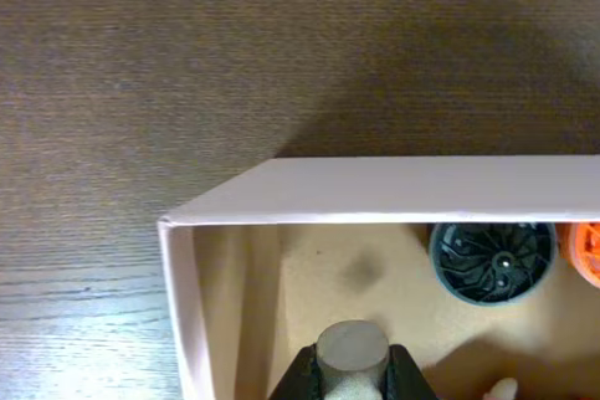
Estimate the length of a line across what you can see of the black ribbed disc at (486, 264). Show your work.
Real size ≈ 4.8 cm
Edges: (434, 264), (550, 264)
Apparent size = 550 - 434 = 116 px
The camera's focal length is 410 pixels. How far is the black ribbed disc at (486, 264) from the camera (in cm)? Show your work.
Distance from the camera = focal length · real size / apparent size = 410 · 4.8 / 116 = 17.0 cm
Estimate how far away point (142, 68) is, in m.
0.18
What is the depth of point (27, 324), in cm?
21.6
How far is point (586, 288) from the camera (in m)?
0.20
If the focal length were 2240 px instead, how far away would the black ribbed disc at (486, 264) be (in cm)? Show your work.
Distance from the camera = focal length · real size / apparent size = 2240 · 4.8 / 116 = 92.7 cm
